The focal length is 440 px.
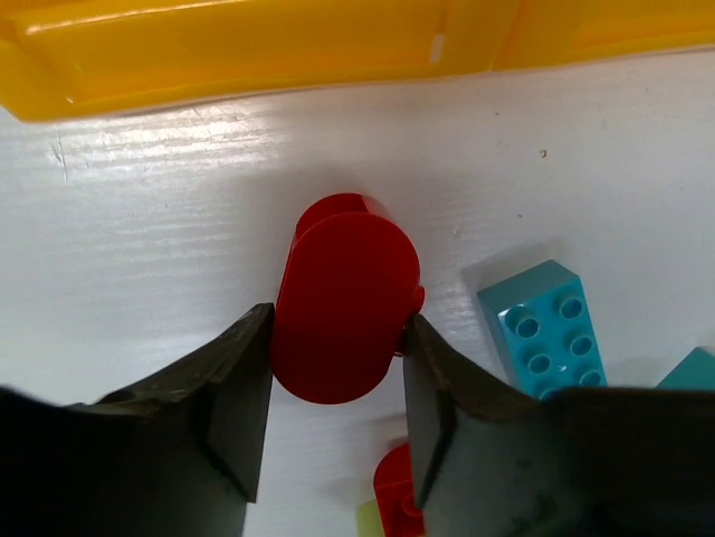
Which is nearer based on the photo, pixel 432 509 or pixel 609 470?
pixel 609 470

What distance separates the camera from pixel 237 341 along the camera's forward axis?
109mm

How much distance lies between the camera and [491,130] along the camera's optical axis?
14.7 centimetres

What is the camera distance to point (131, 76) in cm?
10.0

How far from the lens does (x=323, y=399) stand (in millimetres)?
142

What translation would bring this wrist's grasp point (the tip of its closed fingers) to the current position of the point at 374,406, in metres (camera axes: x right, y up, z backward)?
(0.013, -0.038, -0.030)

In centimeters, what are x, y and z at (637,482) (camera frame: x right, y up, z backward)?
(2.0, -1.5, -3.1)

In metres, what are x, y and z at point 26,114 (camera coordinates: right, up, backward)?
(-0.079, 0.038, -0.103)

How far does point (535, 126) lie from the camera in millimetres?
148

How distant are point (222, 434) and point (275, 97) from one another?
10.0 centimetres

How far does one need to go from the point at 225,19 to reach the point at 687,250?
0.595 feet

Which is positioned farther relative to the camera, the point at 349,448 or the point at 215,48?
the point at 349,448

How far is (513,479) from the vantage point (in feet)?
0.17

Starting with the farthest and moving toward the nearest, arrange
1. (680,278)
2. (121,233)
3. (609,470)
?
(680,278), (121,233), (609,470)

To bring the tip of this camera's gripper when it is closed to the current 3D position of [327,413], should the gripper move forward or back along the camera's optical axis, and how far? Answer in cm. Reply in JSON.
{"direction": "forward", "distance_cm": 2.8}

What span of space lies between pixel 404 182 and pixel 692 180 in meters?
0.11

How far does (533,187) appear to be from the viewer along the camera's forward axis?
0.509 ft

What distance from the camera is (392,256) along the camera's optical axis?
12.7cm

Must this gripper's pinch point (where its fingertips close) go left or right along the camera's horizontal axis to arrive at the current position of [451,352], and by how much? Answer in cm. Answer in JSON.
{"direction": "right", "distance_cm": 2.8}

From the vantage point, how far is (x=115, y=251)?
0.15m

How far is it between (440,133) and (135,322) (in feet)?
0.41

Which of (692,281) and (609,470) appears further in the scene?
(692,281)

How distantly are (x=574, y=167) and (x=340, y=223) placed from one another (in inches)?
3.58

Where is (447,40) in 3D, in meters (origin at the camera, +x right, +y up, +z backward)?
(0.021, 0.055, -0.103)

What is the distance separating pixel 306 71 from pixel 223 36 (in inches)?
0.84

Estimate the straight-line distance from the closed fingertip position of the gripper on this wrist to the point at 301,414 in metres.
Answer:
0.05

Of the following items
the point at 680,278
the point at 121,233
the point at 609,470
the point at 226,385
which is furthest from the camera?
the point at 680,278
